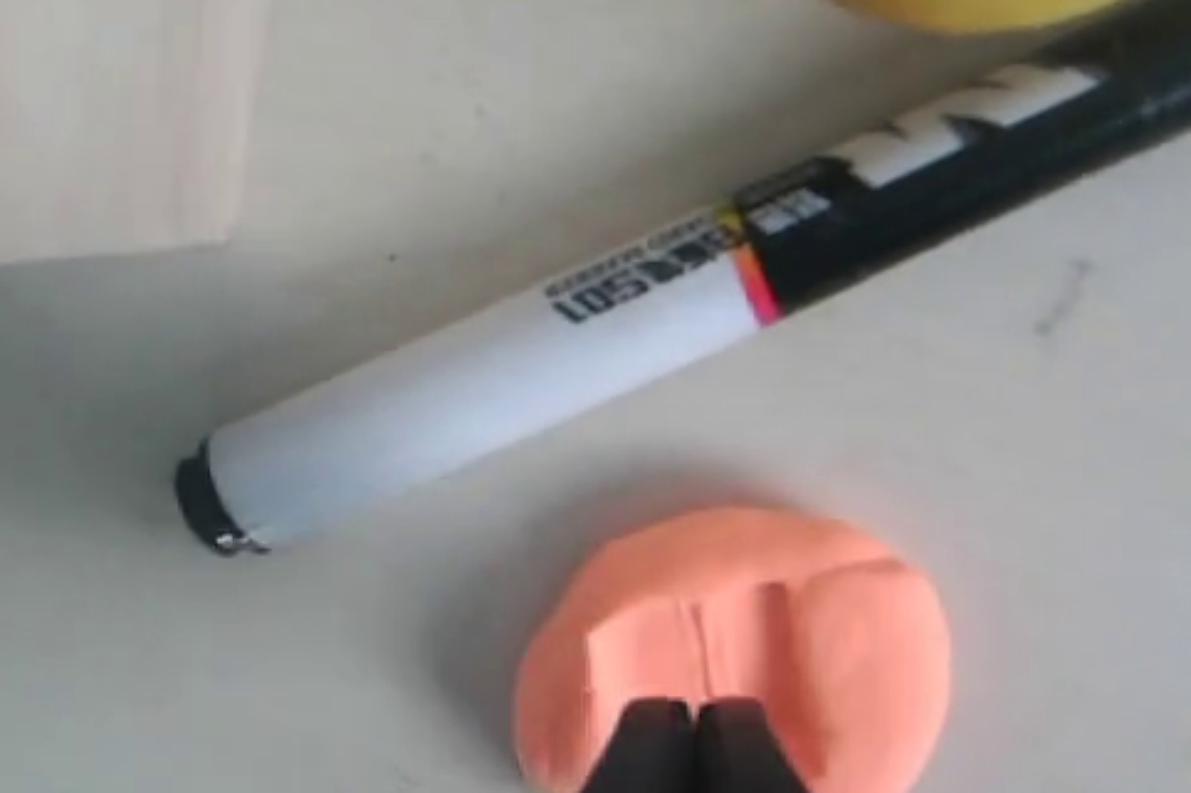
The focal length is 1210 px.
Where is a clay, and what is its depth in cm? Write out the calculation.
Position in the image: (824, 636)
Edge pixels: (535, 634), (951, 695)
Span in pixels = √((951 − 535)² + (695 − 634)²) = 420 px
Actual span ≈ 5.1 cm
Depth = focal length × actual span / span in pixels = 1210 × 5.1 / 420 = 14.7 cm
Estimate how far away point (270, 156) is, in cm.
14.4
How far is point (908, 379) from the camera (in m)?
0.15
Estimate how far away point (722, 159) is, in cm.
14.3
